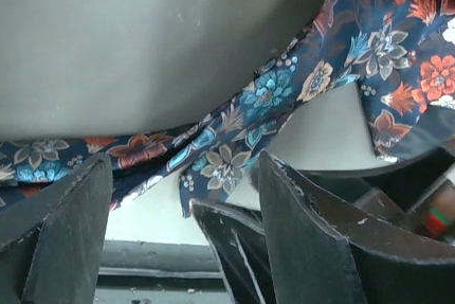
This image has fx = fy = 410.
If the gripper slid straight sideways into the long navy floral-print necktie at (385, 37), which side of the long navy floral-print necktie at (385, 37), as the camera sees it, would not take the hit, left or right? Answer: right
Splitting the image down the middle and listing items per half, on which half's list, right or left, does the long navy floral-print necktie at (385, 37) appear? Answer: right
